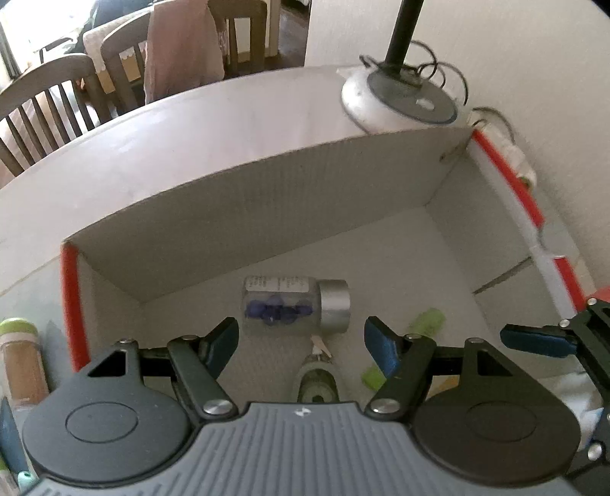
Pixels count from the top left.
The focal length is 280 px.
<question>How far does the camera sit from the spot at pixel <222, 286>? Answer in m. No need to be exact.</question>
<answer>0.22 m.</answer>
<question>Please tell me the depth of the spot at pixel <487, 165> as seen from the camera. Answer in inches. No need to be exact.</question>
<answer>7 in.</answer>
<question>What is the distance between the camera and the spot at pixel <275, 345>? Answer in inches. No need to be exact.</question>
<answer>8 in.</answer>
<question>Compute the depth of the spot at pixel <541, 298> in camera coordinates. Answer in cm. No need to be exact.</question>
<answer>16 cm.</answer>
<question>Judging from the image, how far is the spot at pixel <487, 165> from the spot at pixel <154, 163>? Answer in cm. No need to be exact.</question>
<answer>30 cm.</answer>
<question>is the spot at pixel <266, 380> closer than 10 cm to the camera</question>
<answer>No.</answer>
